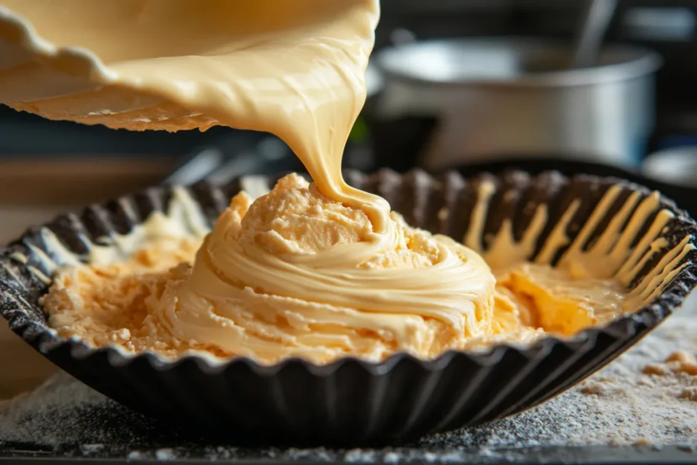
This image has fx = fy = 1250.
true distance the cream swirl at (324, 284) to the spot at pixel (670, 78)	71.8 centimetres.
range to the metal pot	78.0 centimetres.
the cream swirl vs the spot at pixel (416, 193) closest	The cream swirl.
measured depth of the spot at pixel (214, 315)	47.8 centimetres.
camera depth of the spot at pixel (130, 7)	53.2 centimetres.
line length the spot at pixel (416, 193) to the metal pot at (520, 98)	18.1 centimetres.
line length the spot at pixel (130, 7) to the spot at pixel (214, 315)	14.5 centimetres.
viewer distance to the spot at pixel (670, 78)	111.3 centimetres.
